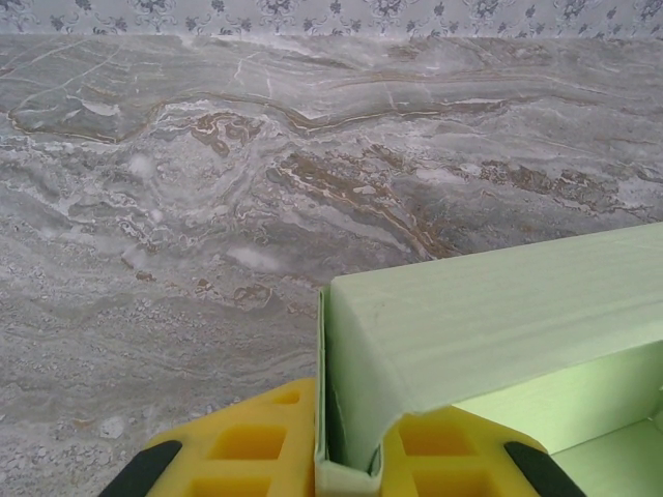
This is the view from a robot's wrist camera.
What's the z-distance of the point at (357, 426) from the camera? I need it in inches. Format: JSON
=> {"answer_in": 2.6}
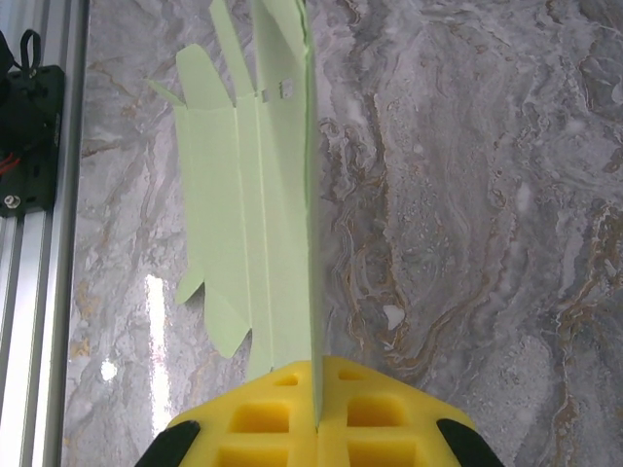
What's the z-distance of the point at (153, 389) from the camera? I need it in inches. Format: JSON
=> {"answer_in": 12.7}
